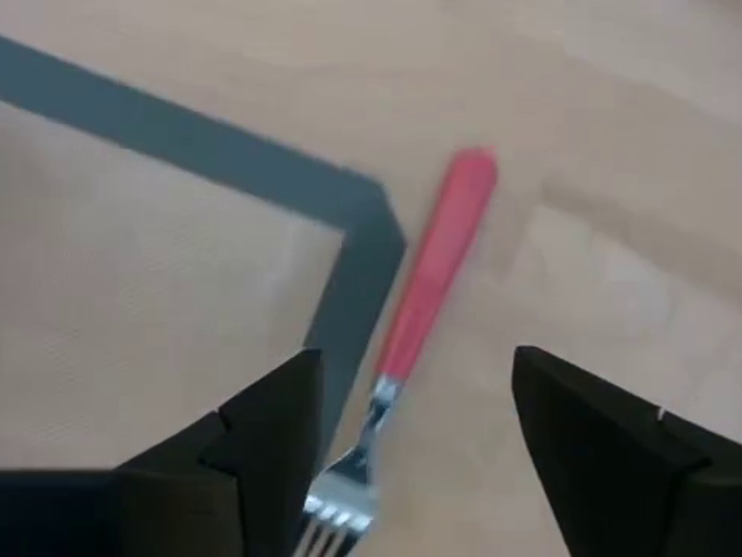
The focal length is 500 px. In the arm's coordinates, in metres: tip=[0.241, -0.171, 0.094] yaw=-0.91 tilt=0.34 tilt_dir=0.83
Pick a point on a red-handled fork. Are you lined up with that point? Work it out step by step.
Red-handled fork: at (413, 310)
Spot straight below the gripper: (408, 320)
Offset right in the image ≈ 0.002 m
Offset up in the image ≈ 0.004 m
Image right, in the arm's axes = (cos(yaw), sin(yaw)) = (cos(-0.91), sin(-0.91)) = (0.614, -0.790)
Image up, in the arm's axes = (-sin(yaw), cos(yaw)) = (0.790, 0.614)
Move = offset right * image right + offset up * image up = 0.002 * (0.614, -0.790) + 0.004 * (0.790, 0.614) = (0.004, 0.001) m
Goal = tip + move = (0.241, -0.171) + (0.004, 0.001) = (0.245, -0.170) m
Distance to move = sqrt(0.004^2 + 0.001^2) = 0.004 m
Lined up (within 0.02 m)? 0.004 < 0.02, so yes
